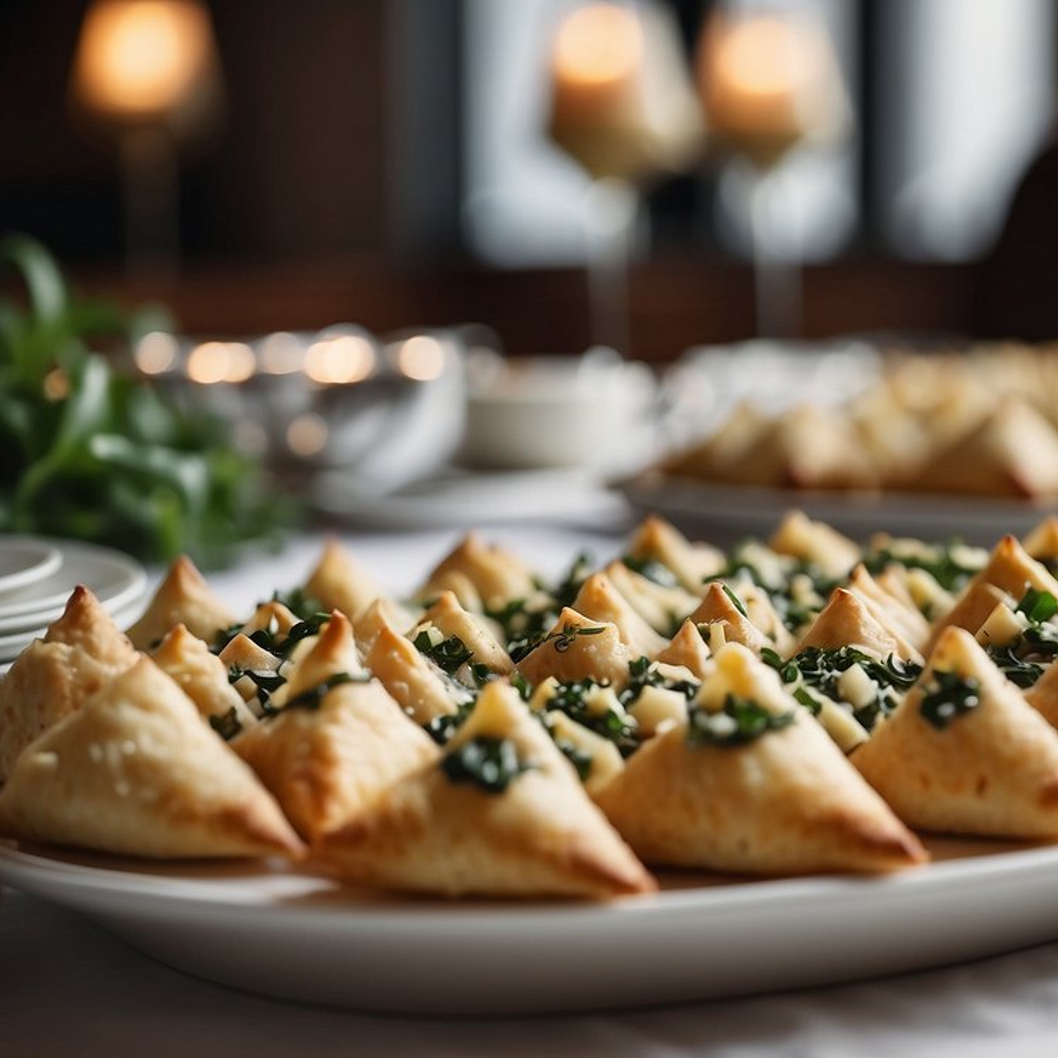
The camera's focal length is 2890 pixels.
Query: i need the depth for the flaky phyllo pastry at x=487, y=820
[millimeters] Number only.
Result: 747
